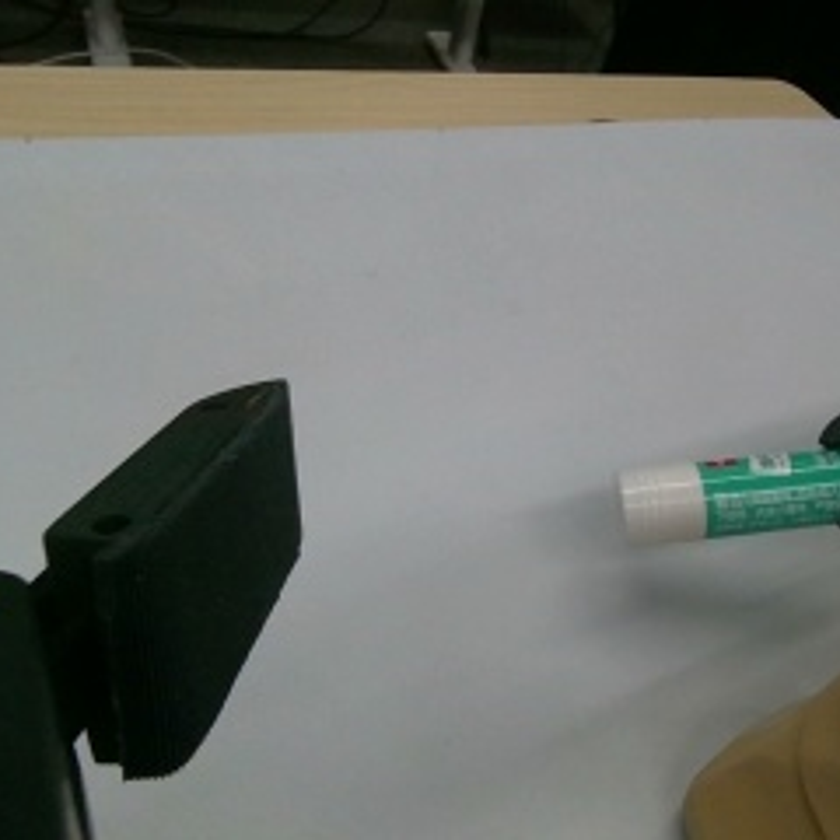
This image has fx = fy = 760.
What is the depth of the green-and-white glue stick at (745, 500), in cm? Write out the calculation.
Physical span ≈ 2.4 cm
Opposite edges: (741, 456), (749, 533)
Span in pixels = √((749 - 741)² + (533 - 456)²) = 77 px
Distance from the camera = focal length × physical span / span in pixels = 760 × 2.4 / 77 = 23.7 cm
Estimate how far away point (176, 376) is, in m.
0.27
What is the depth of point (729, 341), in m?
0.37
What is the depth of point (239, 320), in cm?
29.8
